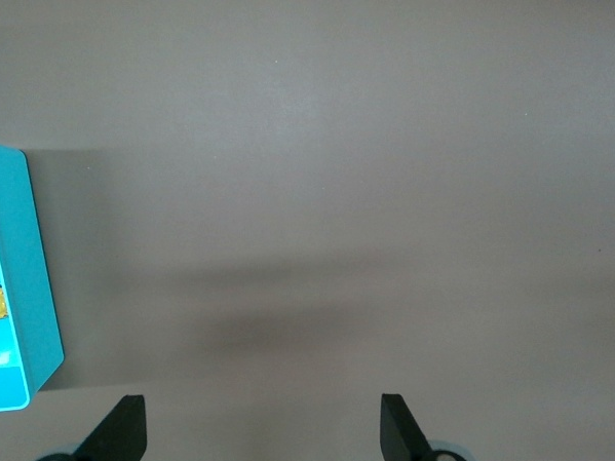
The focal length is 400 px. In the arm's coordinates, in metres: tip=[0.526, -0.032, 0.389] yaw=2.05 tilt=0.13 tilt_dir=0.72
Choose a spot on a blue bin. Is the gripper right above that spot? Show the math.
Blue bin: pixel (0, 207)
Going straight down, the gripper lands at: (272, 234)
Gap right in the image: about -0.308 m
Gap up in the image: about 0.054 m
Image right, in the arm's axes = (cos(yaw), sin(yaw)) = (cos(2.05), sin(2.05)) = (-0.461, 0.887)
Image up, in the arm's axes = (-sin(yaw), cos(yaw)) = (-0.887, -0.461)
Move = gap right * image right + gap up * image up = -0.308 * (-0.461, 0.887) + 0.054 * (-0.887, -0.461) = (0.094, -0.298) m
Target = tip + move = (0.526, -0.032) + (0.094, -0.298) = (0.620, -0.330) m
Length of the move = sqrt(0.094^2 + (-0.298)^2) = 0.312 m
Lined up (within 0.02 m)? 0.312 >= 0.02, so no
